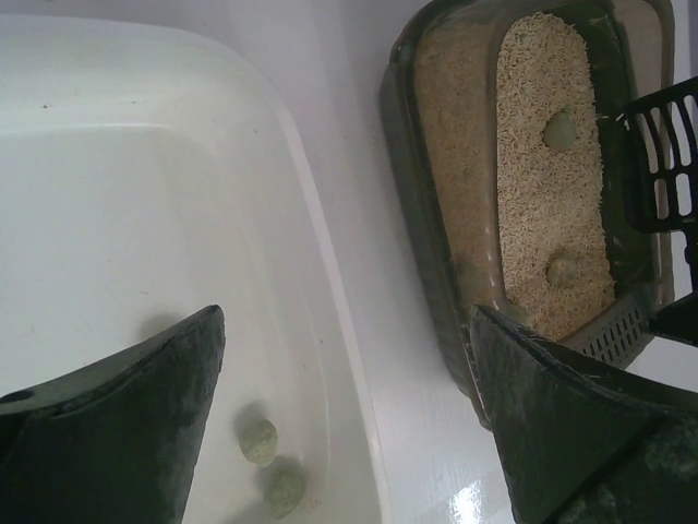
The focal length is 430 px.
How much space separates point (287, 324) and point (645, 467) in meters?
0.259

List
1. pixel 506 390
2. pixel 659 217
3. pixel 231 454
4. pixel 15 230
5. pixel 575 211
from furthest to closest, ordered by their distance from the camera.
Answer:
pixel 575 211 → pixel 659 217 → pixel 231 454 → pixel 15 230 → pixel 506 390

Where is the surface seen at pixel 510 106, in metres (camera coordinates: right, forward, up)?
(0.142, 0.377, 0.140)

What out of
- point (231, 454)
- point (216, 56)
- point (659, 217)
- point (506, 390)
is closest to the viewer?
point (506, 390)

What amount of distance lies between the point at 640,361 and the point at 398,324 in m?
0.385

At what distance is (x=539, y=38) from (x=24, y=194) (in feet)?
1.333

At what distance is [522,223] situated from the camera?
1.330 ft

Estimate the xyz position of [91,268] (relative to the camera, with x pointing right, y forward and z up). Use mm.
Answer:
(-156, 251, -3)

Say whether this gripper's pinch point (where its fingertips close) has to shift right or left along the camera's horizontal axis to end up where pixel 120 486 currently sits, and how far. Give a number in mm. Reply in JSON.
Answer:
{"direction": "left", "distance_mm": 44}

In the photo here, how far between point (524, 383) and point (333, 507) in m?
0.266

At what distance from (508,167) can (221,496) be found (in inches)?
14.13

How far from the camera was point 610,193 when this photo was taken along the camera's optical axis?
432 millimetres

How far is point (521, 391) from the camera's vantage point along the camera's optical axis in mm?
104

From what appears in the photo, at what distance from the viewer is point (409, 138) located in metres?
0.289

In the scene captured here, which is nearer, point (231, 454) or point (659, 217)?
point (231, 454)

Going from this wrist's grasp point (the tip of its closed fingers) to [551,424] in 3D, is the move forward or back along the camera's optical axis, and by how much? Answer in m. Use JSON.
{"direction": "back", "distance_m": 0.061}

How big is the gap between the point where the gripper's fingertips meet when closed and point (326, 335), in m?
0.122

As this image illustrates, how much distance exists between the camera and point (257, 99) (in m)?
0.223

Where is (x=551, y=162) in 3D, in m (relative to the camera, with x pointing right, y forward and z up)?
(0.193, 0.408, 0.097)

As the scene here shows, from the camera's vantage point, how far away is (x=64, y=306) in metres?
0.246

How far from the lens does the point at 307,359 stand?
302 mm

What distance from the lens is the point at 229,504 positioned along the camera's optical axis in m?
0.300

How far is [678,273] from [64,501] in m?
0.674

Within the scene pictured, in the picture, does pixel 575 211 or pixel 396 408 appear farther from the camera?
pixel 575 211

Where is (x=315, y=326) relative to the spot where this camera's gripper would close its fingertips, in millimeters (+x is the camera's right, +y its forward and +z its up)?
(-21, 127, -23)

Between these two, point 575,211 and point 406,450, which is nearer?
point 406,450

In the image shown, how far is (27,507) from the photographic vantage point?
64 mm
